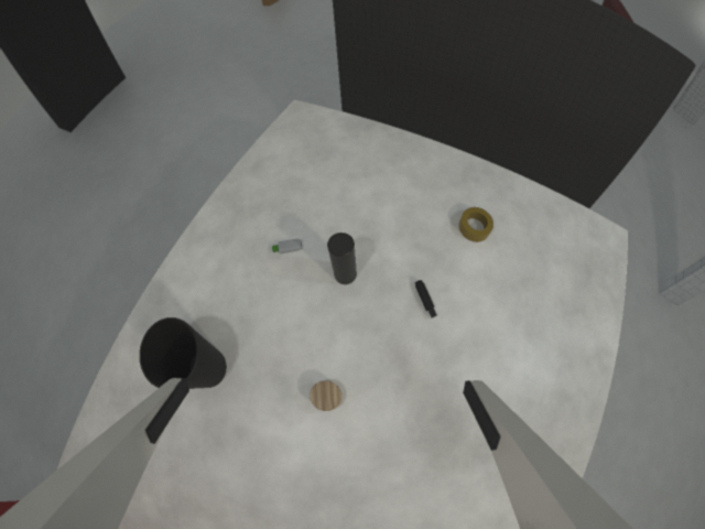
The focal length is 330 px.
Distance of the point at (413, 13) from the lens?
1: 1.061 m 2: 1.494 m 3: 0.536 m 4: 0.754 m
3

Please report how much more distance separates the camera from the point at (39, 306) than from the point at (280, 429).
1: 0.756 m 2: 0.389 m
1

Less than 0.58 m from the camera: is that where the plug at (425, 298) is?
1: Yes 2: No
1

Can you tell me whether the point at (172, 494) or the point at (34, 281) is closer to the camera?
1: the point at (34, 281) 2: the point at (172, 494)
2

